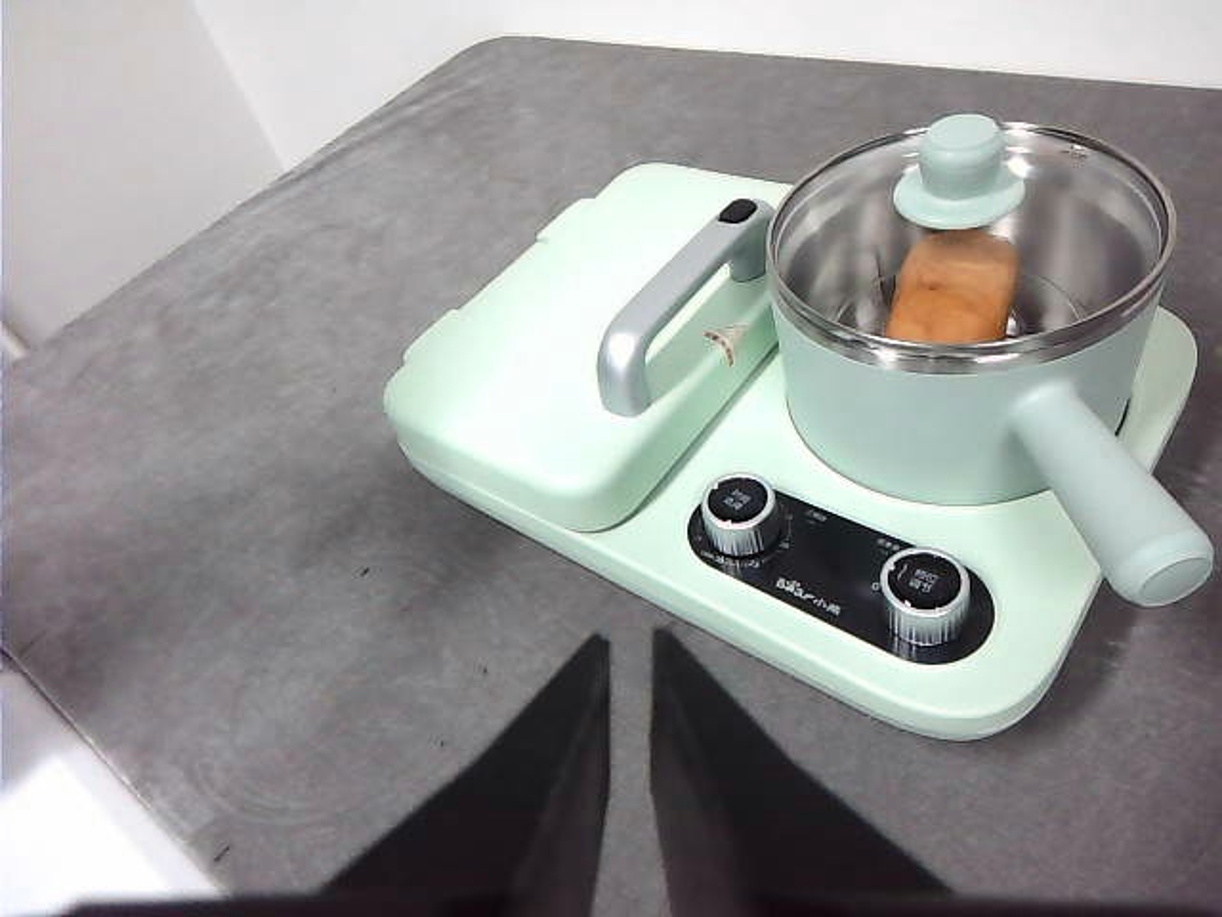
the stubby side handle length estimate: 0.085 meters
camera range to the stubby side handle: 0.286 meters
